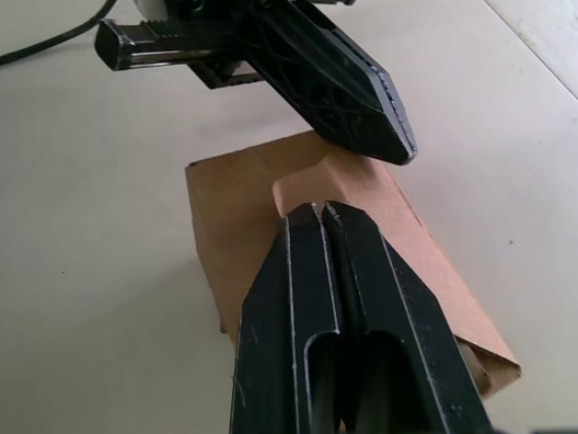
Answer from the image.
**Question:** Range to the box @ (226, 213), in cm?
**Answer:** 12.4 centimeters.

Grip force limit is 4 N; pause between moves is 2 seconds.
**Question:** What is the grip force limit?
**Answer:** 4 N

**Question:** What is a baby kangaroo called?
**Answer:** A joey

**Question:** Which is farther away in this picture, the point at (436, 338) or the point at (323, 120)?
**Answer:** The point at (323, 120).

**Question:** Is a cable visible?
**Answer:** Yes, a dark cable is visible at the upper left.

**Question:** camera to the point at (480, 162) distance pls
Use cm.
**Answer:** 21.3 centimeters.

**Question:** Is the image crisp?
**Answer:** No, it looks rather soft and grainy.

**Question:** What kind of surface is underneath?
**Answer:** A plain, pale, smooth surface

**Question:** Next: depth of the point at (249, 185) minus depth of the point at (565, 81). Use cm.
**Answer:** -11.8 centimeters.

